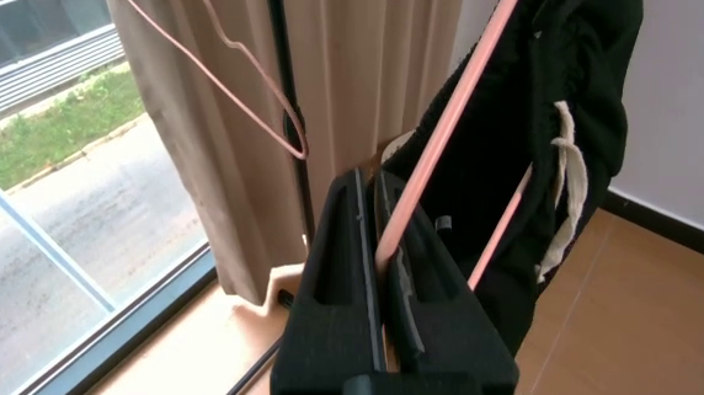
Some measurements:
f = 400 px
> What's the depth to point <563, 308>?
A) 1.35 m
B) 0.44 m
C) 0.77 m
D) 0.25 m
A) 1.35 m
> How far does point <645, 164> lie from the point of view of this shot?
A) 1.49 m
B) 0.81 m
A) 1.49 m
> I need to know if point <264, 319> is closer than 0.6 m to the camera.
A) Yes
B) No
B) No
